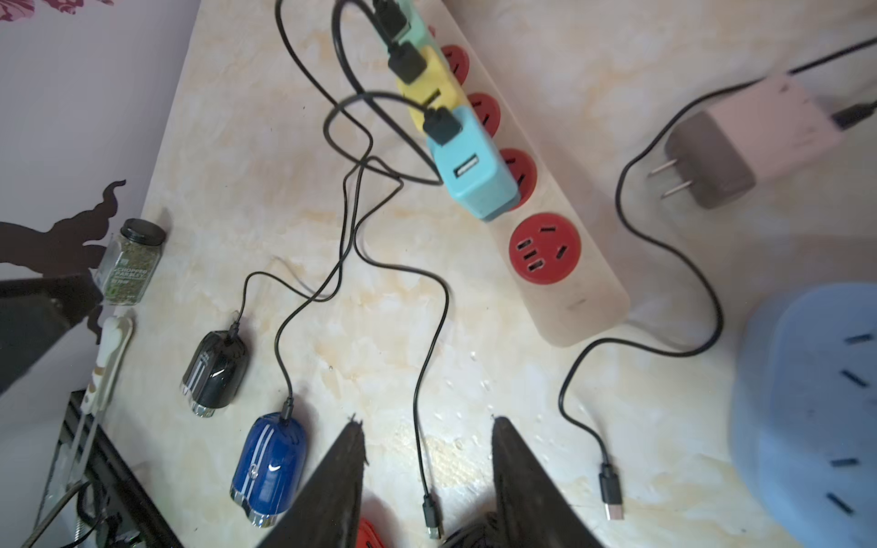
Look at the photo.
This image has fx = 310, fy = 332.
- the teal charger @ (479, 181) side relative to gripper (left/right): right
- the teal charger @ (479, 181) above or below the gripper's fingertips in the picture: above
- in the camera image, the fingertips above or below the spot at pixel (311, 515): above
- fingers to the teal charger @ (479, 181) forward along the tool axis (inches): 3.0
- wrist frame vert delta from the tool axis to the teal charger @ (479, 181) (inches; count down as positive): -2.2
